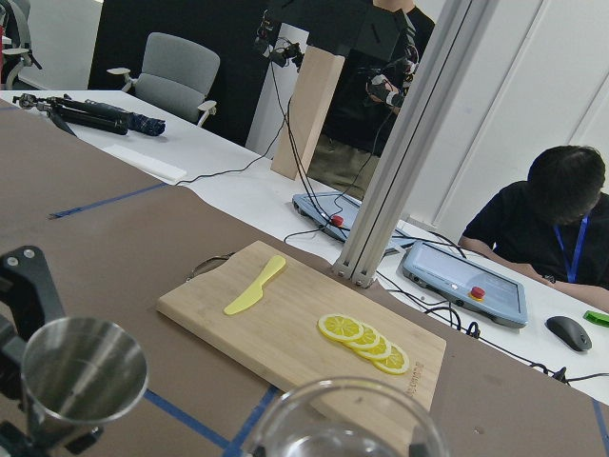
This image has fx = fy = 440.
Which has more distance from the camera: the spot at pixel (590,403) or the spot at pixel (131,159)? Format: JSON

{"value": "spot at pixel (131,159)"}

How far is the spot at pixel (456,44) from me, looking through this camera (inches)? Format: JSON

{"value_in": 22.5}

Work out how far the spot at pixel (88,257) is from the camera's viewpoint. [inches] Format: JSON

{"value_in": 22.6}

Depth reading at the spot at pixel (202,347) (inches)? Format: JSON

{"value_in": 19.6}

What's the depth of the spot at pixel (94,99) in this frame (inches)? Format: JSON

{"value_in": 58.2}

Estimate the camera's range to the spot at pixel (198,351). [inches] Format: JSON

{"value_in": 19.2}

